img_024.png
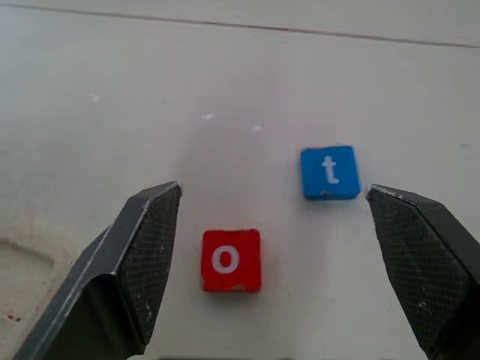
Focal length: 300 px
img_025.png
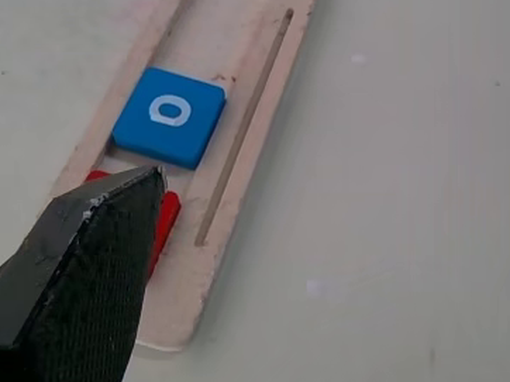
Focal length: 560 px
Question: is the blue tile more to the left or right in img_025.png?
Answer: Left.

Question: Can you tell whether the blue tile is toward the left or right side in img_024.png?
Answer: Right.

